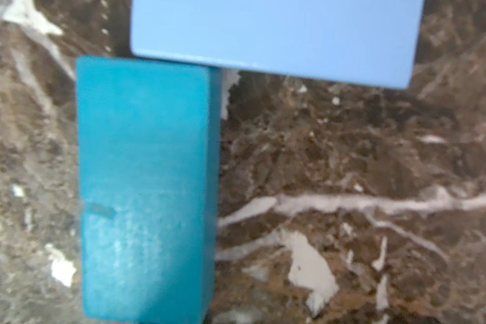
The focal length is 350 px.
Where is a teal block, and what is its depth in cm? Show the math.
Position in the image: (147, 106)
Endpoints: (143, 323), (149, 61)
Apparent span = √((149 - 143)² + (323 - 61)²) = 262 px
Actual span ≈ 5.9 cm
Depth = focal length · actual span / apparent span = 350 · 5.9 / 262 = 7.9 cm
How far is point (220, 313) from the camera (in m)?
0.102
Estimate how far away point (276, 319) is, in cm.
10.1
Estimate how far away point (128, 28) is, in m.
0.089
